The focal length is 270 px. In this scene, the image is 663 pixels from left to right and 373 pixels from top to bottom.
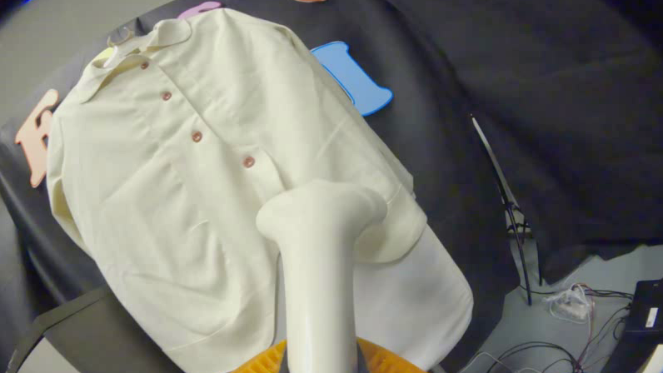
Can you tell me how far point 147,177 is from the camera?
0.28 m

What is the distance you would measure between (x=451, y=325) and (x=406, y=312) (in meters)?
0.08

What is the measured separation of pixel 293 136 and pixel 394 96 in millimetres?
535

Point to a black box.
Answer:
(660,309)

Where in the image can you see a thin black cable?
(519,241)

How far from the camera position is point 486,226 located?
0.85 m

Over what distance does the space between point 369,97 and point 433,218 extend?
1.435 feet

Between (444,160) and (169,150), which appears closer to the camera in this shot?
(169,150)

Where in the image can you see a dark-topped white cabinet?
(77, 367)

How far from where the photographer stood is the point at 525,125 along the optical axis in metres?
0.71

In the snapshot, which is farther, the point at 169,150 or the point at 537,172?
the point at 537,172

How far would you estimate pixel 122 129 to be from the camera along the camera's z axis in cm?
28.9

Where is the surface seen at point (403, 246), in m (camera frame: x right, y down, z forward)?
(0.086, 0.079, 0.308)

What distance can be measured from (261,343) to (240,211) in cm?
17.9

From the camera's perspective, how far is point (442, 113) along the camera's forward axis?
750 millimetres

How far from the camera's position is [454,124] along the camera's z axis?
768 millimetres

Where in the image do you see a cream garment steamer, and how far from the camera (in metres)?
[319,284], 0.124 metres

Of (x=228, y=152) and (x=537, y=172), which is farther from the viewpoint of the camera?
(x=537, y=172)

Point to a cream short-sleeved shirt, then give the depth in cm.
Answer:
[185, 192], 29.0 cm

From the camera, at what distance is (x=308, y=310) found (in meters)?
0.11

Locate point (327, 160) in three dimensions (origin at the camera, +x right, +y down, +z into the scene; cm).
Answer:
(-0.4, -3.6, 31.9)

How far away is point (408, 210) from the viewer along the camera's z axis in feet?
1.03
